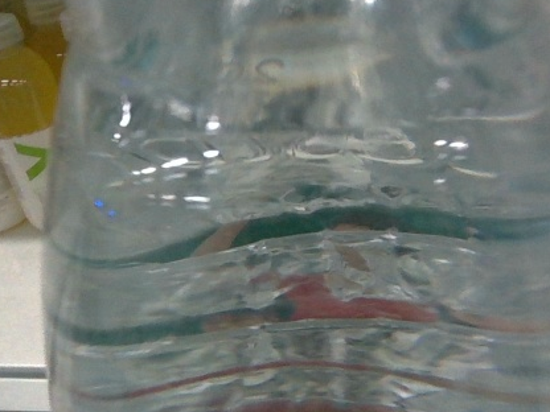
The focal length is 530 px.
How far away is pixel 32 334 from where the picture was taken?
14.55 inches

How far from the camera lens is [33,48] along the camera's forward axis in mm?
405

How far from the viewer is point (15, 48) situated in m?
0.39

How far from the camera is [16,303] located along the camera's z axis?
0.40 metres

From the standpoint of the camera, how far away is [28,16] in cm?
42.2

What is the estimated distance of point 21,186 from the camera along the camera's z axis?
0.43 meters

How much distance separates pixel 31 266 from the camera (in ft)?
1.42

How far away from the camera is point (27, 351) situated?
357mm

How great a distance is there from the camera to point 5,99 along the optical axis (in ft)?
1.29
